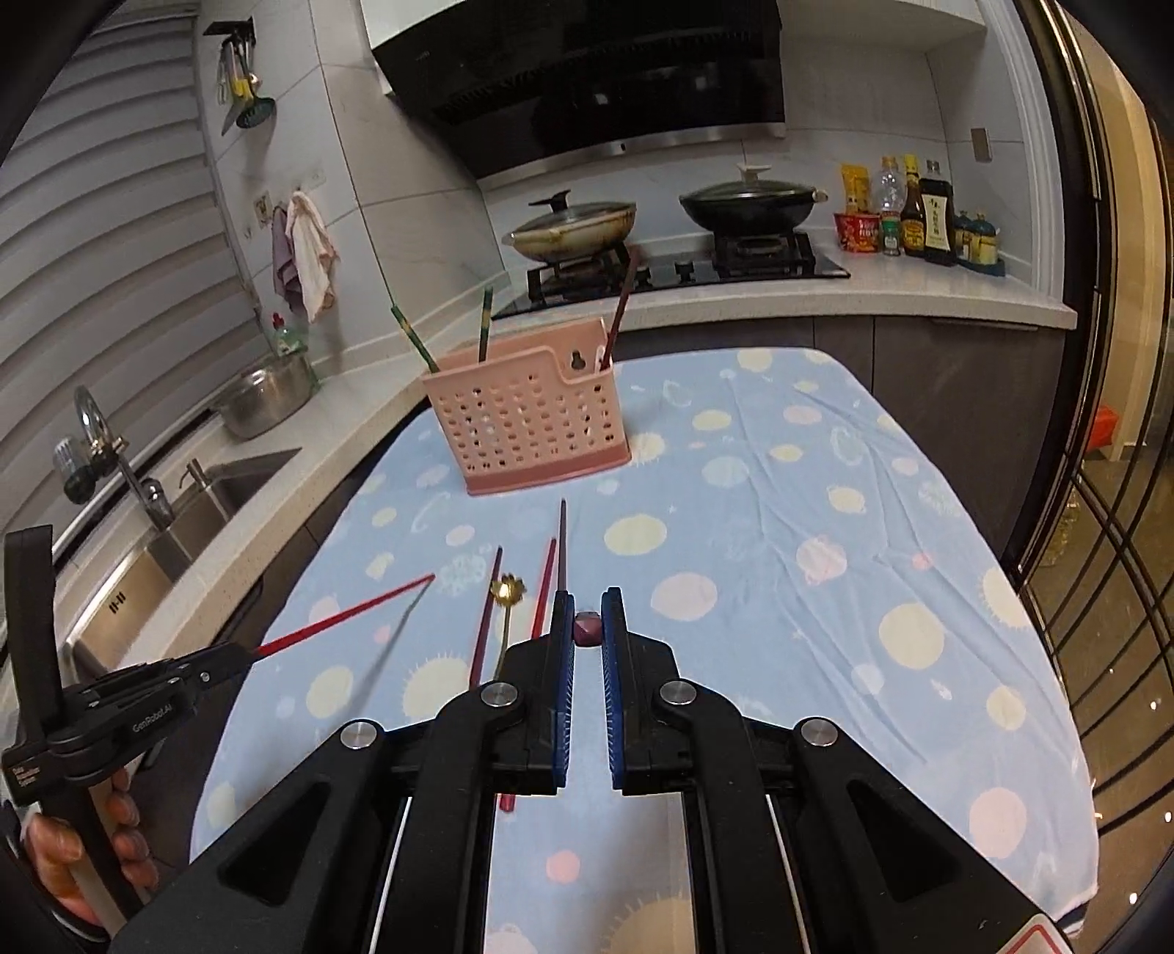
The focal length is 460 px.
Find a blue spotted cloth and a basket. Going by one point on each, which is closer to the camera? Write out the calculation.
Blue spotted cloth: pixel (808, 514), depth ≈ 35.4 cm
Basket: pixel (529, 419), depth ≈ 44.2 cm
Comparison: 35.4 < 44.2
Closer to the camera: blue spotted cloth
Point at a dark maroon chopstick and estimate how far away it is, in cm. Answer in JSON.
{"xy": [588, 630], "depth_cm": 12.2}
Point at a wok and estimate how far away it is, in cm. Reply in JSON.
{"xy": [749, 202], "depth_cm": 73.3}
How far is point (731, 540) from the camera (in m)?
0.353
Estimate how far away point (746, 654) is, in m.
0.270
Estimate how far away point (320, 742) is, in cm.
26.9
